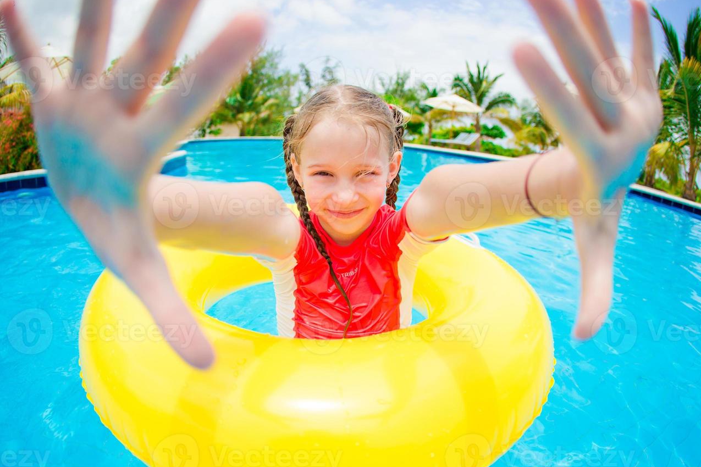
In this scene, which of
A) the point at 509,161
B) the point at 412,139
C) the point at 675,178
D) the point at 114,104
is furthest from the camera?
the point at 412,139

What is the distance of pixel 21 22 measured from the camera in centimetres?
83

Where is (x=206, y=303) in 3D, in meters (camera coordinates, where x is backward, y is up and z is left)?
(-2.45, -0.36, 0.75)

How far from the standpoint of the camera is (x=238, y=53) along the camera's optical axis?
770 mm

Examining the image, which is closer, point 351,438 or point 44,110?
point 44,110

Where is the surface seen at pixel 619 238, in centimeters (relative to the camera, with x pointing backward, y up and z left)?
(-593, -7, -348)

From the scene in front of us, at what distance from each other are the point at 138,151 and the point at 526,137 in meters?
16.8

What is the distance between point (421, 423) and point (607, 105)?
97cm

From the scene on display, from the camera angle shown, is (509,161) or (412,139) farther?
(412,139)

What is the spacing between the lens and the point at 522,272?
4627 millimetres

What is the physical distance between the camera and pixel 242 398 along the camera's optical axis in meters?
1.35

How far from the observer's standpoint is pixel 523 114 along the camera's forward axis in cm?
1784

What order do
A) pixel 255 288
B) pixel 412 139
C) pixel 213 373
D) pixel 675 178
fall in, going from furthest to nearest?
1. pixel 412 139
2. pixel 675 178
3. pixel 255 288
4. pixel 213 373

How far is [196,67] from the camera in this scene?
76 cm

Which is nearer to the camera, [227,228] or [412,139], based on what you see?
[227,228]

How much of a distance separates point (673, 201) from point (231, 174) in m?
8.56

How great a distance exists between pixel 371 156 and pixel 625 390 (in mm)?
2480

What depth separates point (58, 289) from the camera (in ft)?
13.1

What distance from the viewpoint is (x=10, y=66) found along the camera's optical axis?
33.3 ft

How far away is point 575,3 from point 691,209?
882cm

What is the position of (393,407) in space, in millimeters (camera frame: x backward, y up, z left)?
(-1340, -498, -124)

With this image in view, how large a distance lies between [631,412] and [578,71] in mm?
2607

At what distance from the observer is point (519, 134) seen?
16.5 meters
